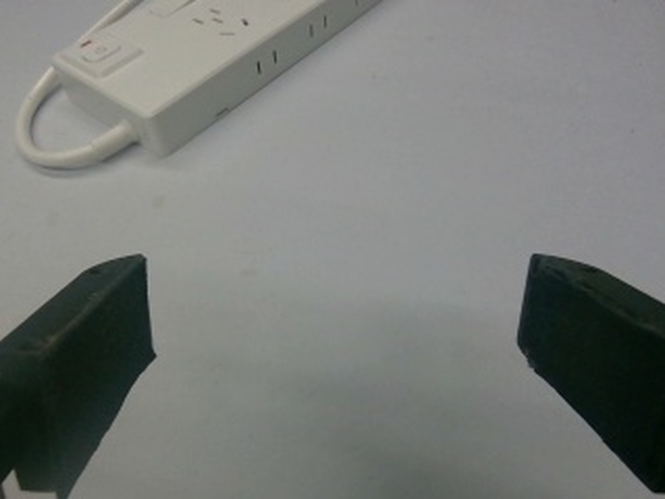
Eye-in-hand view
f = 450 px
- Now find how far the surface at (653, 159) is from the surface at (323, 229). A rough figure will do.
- About 16 centimetres
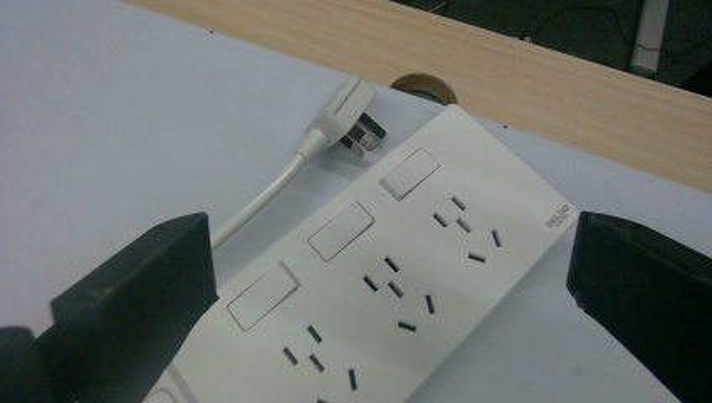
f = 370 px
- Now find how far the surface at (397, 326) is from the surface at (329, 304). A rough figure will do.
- About 3 centimetres
